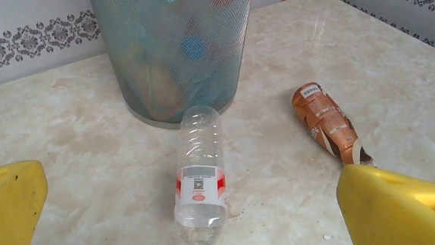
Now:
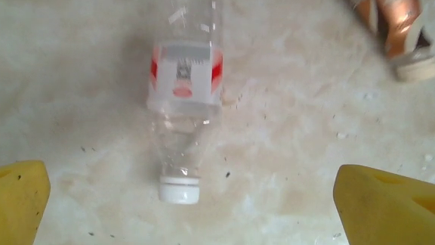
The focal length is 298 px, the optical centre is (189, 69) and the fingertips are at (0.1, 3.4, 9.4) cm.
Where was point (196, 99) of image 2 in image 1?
[208, 201]
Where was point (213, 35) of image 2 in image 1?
[217, 161]
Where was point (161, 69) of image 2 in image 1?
[183, 184]
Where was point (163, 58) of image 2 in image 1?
[184, 176]
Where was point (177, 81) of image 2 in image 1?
[195, 190]
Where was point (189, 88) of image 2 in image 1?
[203, 194]
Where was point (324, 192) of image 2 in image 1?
out of view
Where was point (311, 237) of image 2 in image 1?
out of view
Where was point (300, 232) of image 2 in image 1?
out of view
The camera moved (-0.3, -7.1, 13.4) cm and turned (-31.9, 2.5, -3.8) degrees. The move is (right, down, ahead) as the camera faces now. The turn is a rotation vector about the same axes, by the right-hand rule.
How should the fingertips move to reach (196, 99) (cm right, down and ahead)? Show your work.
Same point in image 1: (208, 201)
Lens distortion: small
With the camera's turn undone = (208, 201) rotated by (31.9, -2.5, 3.8) degrees = (191, 28)
Parallax in y = 28 - 99 = -71 px
Pixels from centre = 28 - 69 = -41 px
Depth = (focal length * move down - pixels from centre * move ahead) / parallax = (298 * (-7.1) - (-41) * 13.4) / (-71) = (-2115.8 - (-549.4)) / (-71) = -1566.4 / (-71) = 22.1 cm
Right of the camera = (x - centre x) * depth / focal length = (196 - 189) * 22.1 / 298 = 0.5 cm
Down from the camera = (y - centre y) * depth / focal length = (99 - 69) * 22.1 / 298 = 2.2 cm
Offset = (right, down, depth) - fingertips = (0.5, 2.2, 22.1) - (0.1, 3.4, 9.4) = (0.4, -1.2, 12.7) cm
If I closed now, would that point be between the fingertips? no
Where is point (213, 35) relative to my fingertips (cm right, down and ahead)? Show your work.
Same point in image 1: (217, 161)
Lens distortion: small
With the camera's turn undone = (217, 161) rotated by (31.9, -2.5, 3.8) degrees = (203, -8)
Parallax in y = -8 - 35 = -43 px
Pixels from centre = -8 - 69 = -77 px
Depth = (focal length * move down - pixels from centre * move ahead) / parallax = (298 * (-7.1) - (-77) * 13.4) / (-43) = (-2115.8 - (-1031.8)) / (-43) = -1084 / (-43) = 25.2 cm
Right of the camera = (x - centre x) * depth / focal length = (213 - 189) * 25.2 / 298 = 2.0 cm
Down from the camera = (y - centre y) * depth / focal length = (35 - 69) * 25.2 / 298 = -2.9 cm
Offset = (right, down, depth) - fingertips = (2.0, -2.9, 25.2) - (0.1, 3.4, 9.4) = (1.9, -6.3, 15.8) cm
If I closed now, would that point be between the fingertips? no
